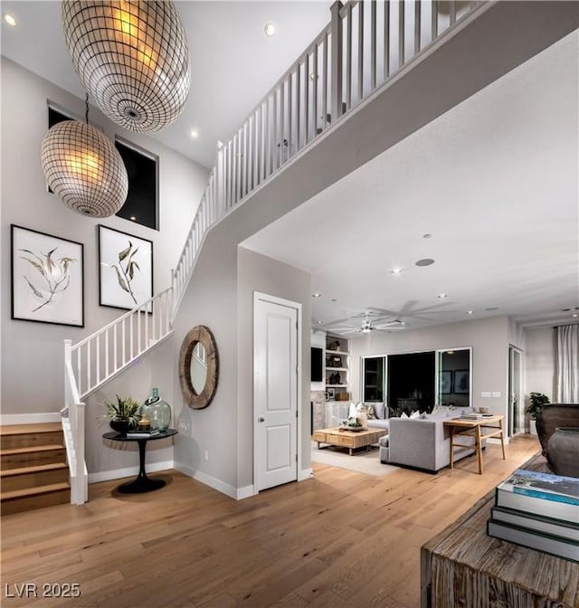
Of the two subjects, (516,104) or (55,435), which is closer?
(516,104)

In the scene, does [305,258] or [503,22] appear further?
[305,258]

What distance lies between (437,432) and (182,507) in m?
3.62

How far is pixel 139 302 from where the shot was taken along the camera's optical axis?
5.80 meters

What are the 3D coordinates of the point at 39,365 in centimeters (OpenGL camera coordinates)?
(-318, -79, -465)

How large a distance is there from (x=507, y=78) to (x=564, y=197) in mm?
1723

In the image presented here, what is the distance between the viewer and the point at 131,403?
4629mm

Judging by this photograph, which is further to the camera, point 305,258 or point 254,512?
point 305,258

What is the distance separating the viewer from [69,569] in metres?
2.65

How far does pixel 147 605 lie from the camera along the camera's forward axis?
7.39ft

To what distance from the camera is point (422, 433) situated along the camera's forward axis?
5406mm

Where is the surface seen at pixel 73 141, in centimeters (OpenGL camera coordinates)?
(-178, 134, -301)

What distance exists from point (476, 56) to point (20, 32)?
17.8 ft

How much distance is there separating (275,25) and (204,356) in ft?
14.0

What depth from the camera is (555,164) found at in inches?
105

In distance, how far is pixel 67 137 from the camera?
3014mm

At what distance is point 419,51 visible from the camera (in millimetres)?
2344

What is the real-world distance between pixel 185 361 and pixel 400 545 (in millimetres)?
3374

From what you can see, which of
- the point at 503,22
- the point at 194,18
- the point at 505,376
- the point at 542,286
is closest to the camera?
the point at 503,22

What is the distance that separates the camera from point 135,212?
6012mm

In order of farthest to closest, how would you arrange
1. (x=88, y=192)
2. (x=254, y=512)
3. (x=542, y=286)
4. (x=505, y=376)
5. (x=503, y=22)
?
(x=505, y=376), (x=542, y=286), (x=254, y=512), (x=88, y=192), (x=503, y=22)

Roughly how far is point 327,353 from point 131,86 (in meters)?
9.46

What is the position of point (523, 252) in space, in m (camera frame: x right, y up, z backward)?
(2.84, 0.62, -4.45)
